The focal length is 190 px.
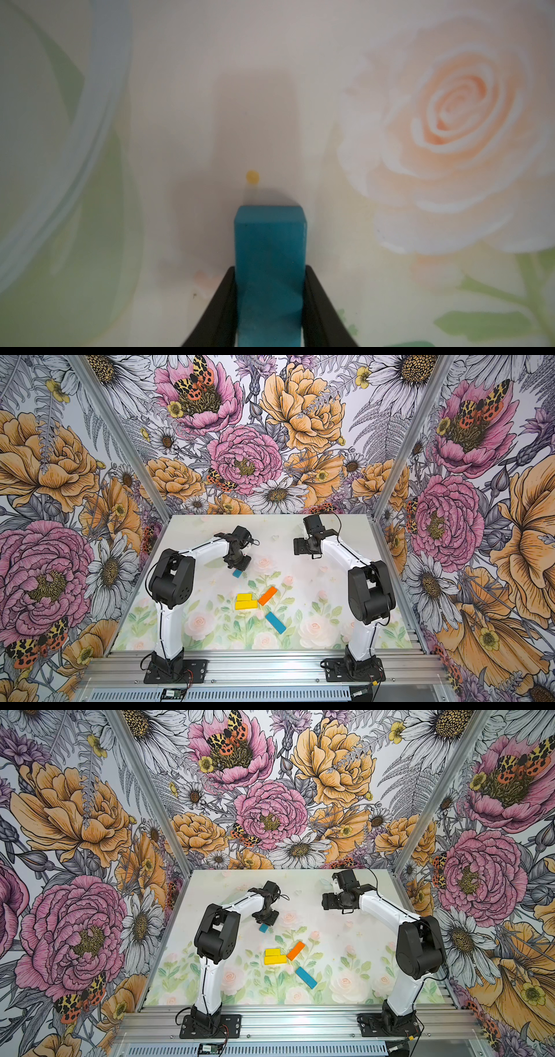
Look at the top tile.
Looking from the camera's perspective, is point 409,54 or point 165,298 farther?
point 165,298

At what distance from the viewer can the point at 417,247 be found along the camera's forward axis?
8.8 centimetres

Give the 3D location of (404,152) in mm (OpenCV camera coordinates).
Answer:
(54, -6, 79)

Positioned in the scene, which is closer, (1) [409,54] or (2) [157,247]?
(1) [409,54]

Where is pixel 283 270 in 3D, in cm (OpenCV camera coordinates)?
(0.5, 3.8, 7.9)

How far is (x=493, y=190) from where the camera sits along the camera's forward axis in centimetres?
8.1

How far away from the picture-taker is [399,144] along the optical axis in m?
0.079

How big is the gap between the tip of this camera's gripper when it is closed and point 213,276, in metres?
0.031

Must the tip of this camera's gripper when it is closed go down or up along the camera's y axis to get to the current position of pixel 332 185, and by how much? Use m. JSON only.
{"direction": "up", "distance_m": 0.044}

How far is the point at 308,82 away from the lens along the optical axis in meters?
0.076

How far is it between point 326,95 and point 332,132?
14 millimetres

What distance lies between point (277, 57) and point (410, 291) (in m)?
0.117

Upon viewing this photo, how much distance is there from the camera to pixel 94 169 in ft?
0.300

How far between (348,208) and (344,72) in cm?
5.3

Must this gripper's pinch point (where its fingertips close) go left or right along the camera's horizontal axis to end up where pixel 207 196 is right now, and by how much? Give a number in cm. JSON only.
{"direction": "left", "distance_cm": 3.0}

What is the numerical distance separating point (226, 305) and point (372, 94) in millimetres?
93

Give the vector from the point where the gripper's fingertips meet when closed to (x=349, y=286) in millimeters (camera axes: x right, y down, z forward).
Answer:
(38, 4, 0)

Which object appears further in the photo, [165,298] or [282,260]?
[165,298]

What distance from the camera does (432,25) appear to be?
0.071 m

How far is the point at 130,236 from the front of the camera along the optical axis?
99 millimetres

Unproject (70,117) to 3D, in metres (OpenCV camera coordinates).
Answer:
(-0.090, -0.021, 0.086)

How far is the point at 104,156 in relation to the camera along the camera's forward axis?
3.53 inches

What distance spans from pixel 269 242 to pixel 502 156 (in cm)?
10.0

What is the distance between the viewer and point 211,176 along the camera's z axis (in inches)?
3.44

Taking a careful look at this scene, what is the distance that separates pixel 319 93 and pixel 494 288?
0.118 metres
